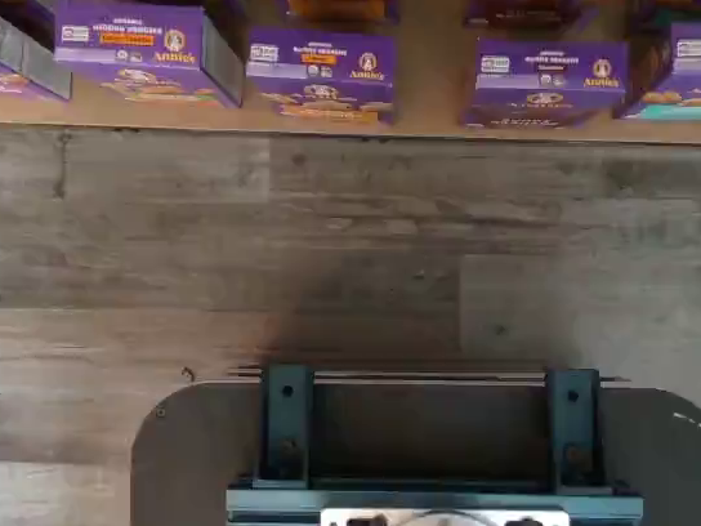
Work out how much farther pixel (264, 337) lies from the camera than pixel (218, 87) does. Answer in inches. 7.5
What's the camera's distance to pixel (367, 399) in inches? 26.5
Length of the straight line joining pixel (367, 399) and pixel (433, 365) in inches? 13.3
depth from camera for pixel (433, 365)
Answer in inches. 39.3
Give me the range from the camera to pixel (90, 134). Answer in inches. 40.3
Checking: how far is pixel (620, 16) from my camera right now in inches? 35.8
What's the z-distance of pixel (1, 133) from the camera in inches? 40.5
